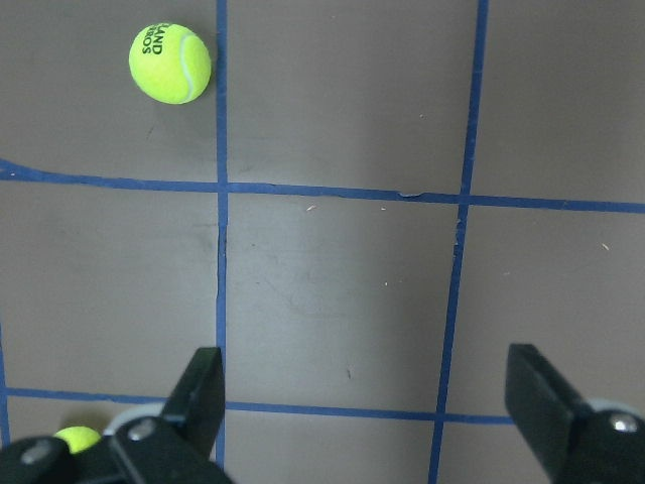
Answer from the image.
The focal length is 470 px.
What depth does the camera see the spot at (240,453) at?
52.6 cm
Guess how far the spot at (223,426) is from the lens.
51.9 cm
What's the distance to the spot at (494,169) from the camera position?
46.1 cm
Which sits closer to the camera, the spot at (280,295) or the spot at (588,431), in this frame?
The spot at (588,431)
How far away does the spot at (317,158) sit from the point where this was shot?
46.0 cm
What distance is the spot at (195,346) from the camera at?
50.1 cm
